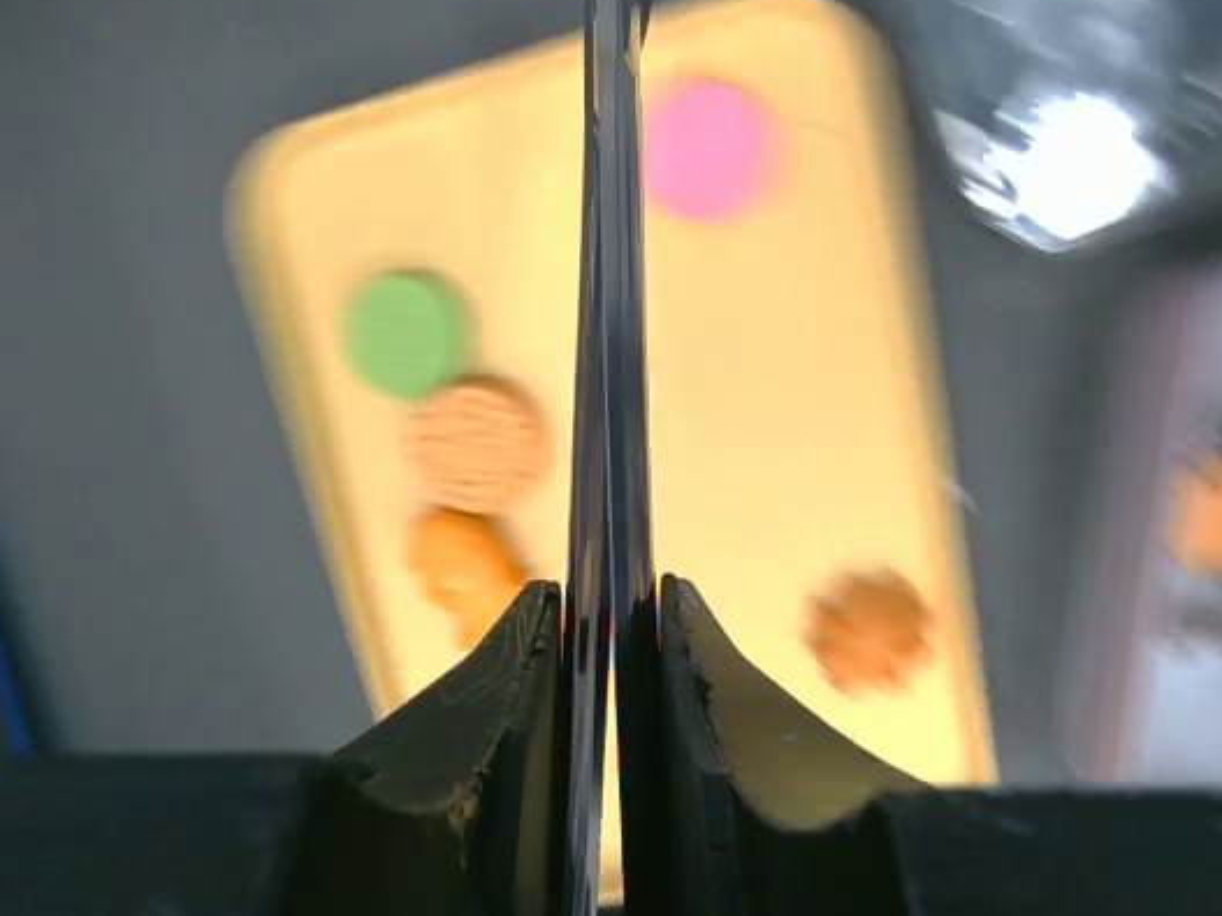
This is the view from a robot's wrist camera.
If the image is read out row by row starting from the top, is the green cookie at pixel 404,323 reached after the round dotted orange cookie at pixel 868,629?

no

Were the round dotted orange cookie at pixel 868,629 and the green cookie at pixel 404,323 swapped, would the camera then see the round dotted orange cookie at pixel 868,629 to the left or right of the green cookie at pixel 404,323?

left

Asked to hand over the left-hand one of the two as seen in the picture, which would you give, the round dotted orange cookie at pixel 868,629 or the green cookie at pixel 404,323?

the green cookie

